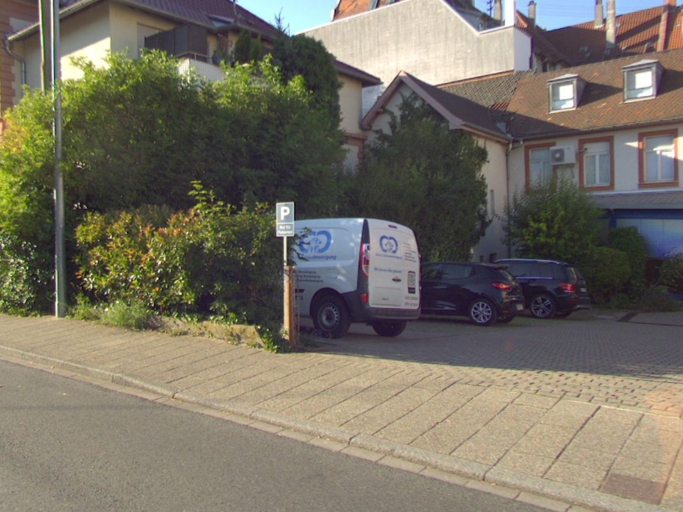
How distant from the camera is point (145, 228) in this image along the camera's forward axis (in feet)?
28.1

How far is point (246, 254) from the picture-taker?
295 inches

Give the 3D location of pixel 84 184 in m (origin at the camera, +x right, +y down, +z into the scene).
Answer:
(-4.43, -1.19, 9.77)

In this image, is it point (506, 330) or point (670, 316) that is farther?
point (670, 316)

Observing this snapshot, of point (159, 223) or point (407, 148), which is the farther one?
point (407, 148)

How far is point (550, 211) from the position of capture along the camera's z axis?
21900 mm

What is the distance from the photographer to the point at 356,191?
16586 mm

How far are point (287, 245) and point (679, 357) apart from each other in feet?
19.1

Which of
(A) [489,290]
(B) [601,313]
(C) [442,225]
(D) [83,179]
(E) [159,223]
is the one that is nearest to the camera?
(E) [159,223]

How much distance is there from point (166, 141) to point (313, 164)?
11.1 ft

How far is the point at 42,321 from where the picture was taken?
30.9 ft

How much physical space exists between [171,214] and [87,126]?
230cm

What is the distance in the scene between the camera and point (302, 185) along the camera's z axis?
12813mm

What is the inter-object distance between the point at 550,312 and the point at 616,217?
284 inches

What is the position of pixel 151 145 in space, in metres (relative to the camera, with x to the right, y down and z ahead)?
(-3.42, -1.94, 10.38)

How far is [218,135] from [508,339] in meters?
6.36

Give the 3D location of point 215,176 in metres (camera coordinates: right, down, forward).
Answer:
(-2.44, -1.48, 11.30)

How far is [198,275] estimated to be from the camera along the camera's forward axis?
7904 millimetres

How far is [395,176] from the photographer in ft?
59.7

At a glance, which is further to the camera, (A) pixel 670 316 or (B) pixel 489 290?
(A) pixel 670 316

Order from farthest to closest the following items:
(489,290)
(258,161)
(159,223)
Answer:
(489,290) → (258,161) → (159,223)

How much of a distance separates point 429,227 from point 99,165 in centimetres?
1175

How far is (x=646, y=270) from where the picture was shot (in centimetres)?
2205
